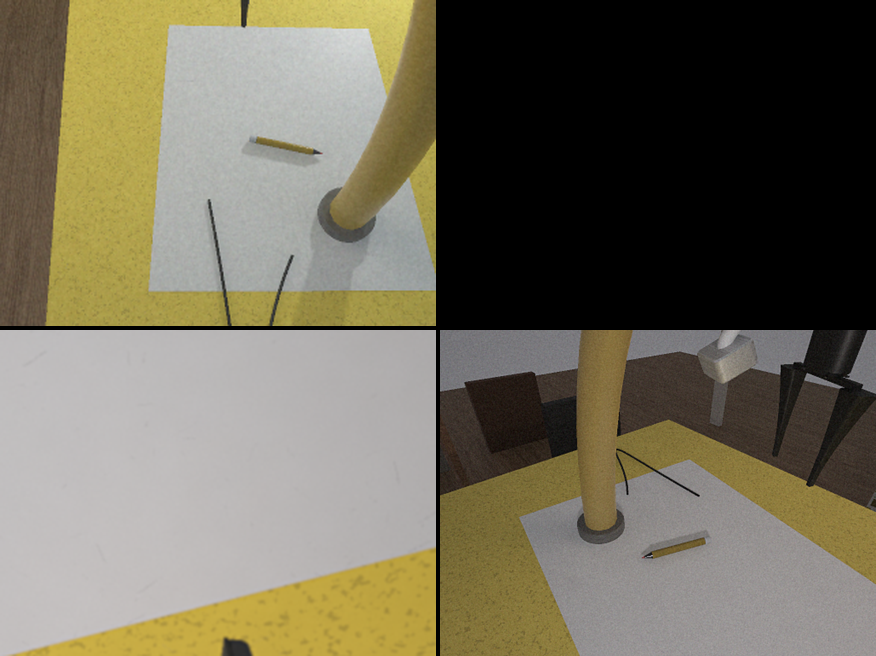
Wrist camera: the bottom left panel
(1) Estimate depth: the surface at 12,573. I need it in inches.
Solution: About 14.7 in from the camera.
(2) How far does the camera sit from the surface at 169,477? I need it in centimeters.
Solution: Estimated at 35.7 cm.
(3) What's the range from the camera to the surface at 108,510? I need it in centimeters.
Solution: Estimated at 36.2 cm.
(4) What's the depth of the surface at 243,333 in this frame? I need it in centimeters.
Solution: The depth is 32.7 cm.
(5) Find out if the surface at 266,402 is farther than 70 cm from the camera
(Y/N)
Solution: N.
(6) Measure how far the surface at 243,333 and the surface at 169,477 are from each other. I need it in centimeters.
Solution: I get 8.3 cm.
